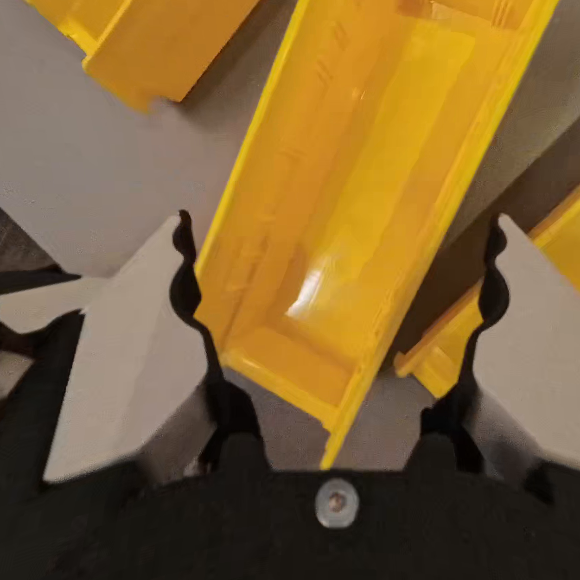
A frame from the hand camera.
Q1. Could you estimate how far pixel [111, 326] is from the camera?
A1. about 3.5 inches

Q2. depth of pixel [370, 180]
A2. about 10.5 inches

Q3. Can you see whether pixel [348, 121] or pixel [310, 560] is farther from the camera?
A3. pixel [348, 121]

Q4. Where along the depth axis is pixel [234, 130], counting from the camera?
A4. about 12.5 inches

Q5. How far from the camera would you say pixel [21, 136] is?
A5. about 15.9 inches

